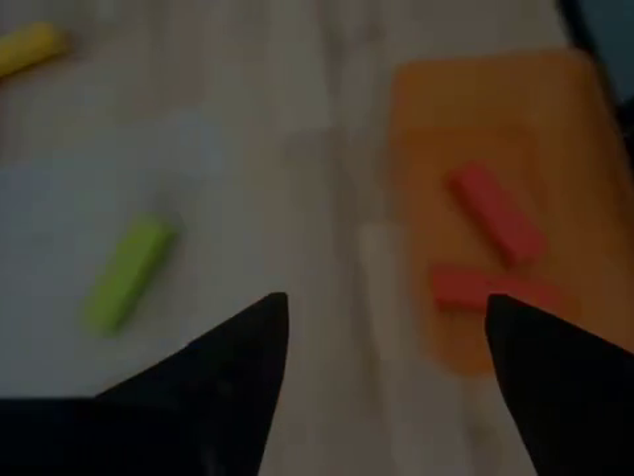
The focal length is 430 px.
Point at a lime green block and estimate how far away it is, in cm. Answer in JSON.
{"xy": [128, 273], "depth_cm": 27.1}
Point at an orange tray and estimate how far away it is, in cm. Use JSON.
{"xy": [547, 159], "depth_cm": 30.2}
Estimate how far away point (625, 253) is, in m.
0.26
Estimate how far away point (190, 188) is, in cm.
30.2
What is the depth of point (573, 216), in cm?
28.5
